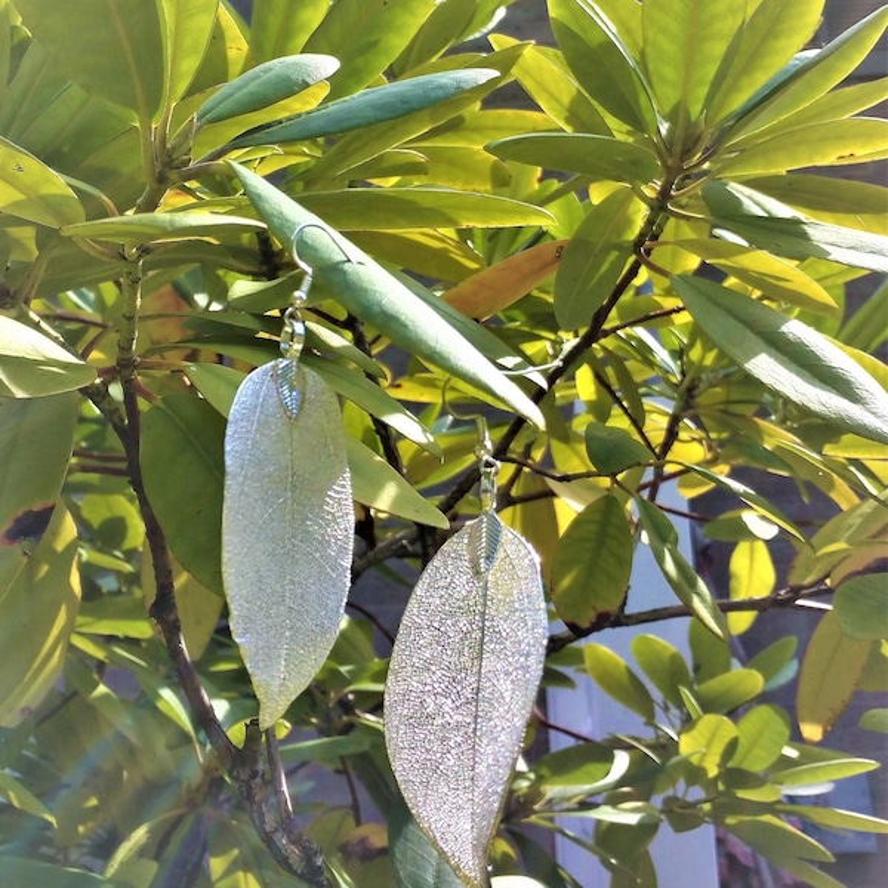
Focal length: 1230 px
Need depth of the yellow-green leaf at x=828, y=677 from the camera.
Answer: approx. 38.9 centimeters
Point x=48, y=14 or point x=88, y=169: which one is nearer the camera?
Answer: point x=48, y=14
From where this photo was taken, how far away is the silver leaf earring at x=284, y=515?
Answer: approx. 20.4 centimeters
